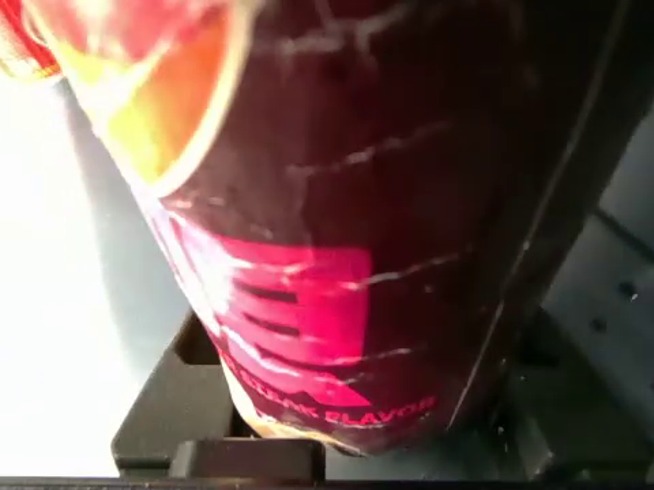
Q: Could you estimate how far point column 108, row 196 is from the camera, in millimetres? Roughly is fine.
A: 278
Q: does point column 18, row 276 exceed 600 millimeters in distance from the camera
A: No
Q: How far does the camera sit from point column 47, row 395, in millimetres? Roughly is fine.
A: 204
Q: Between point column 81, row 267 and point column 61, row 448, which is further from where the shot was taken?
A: point column 81, row 267
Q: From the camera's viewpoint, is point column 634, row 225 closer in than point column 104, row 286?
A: Yes
